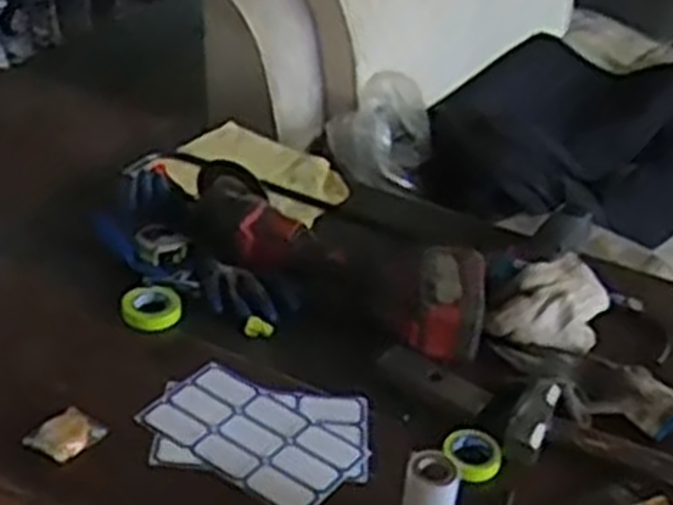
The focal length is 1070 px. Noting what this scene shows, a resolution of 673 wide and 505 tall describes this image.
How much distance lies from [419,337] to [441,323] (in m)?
0.03

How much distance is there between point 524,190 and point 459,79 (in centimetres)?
82.6

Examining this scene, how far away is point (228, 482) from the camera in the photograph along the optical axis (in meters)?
1.00

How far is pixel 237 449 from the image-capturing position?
3.348 ft

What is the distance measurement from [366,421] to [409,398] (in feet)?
0.21

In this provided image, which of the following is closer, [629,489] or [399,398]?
[629,489]

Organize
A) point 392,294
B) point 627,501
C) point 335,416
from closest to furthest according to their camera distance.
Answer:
1. point 627,501
2. point 335,416
3. point 392,294

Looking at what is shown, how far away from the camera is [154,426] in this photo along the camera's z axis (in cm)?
103.8

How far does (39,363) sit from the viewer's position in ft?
3.58

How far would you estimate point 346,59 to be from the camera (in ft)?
6.30

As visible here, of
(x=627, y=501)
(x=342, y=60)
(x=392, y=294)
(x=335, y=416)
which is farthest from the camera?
(x=342, y=60)

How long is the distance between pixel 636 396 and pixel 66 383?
22.74 inches

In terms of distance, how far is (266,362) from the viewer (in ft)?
3.79

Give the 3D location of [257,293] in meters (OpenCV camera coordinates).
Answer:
(-0.089, 0.046, 1.193)

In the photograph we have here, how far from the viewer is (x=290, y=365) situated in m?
1.17

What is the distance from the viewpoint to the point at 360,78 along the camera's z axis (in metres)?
1.95

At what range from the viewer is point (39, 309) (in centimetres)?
114.3

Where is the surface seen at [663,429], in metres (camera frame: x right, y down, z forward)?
(0.320, 0.174, 1.057)

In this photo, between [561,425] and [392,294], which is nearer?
[561,425]

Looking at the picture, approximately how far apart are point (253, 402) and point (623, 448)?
363 millimetres

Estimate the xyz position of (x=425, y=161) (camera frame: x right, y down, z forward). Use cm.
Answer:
(15.7, -16.1, 189.8)

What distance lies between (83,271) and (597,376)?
1.898 ft
